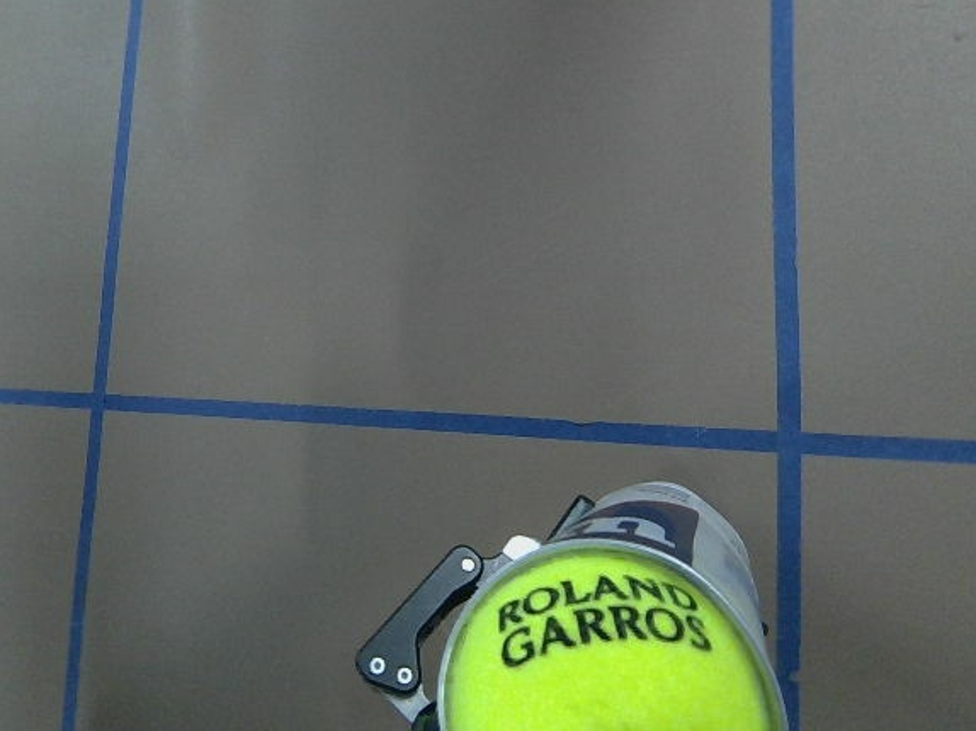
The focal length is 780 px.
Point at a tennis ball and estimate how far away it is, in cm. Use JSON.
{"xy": [590, 638], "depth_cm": 15.7}
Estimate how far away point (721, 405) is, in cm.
37.3
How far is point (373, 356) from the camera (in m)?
0.438
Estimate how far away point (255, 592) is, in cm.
44.7
